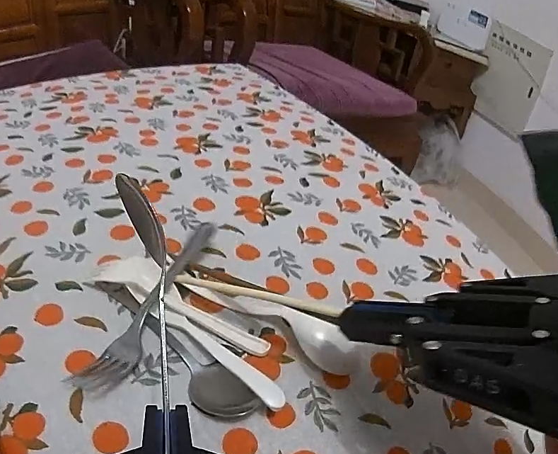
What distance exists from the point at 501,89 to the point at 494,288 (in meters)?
1.738

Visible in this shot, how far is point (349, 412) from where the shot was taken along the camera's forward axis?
0.887 ft

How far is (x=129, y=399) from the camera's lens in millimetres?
236

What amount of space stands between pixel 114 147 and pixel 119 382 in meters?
0.308

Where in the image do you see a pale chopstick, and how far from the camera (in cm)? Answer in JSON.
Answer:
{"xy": [259, 293], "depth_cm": 32.3}

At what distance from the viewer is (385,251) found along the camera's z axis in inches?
16.81

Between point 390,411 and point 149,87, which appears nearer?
point 390,411

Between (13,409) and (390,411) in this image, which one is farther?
(390,411)

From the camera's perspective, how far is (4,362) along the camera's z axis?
0.229 meters

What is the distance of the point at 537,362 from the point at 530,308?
0.062 meters

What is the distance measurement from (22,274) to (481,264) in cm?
46.5

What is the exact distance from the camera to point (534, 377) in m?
0.131

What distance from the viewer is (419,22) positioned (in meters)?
1.683

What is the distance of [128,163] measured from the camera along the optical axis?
1.465ft

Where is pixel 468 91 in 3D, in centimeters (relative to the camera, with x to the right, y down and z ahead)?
(83.2, -59.4, 168.3)

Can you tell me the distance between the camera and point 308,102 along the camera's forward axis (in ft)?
3.405

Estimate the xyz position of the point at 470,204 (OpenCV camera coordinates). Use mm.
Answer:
(854, -131, 1799)

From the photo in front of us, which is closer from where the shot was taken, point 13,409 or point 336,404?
point 13,409

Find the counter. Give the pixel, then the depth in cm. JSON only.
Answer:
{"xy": [309, 148], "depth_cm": 57.0}

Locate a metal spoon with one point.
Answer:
(150, 240)
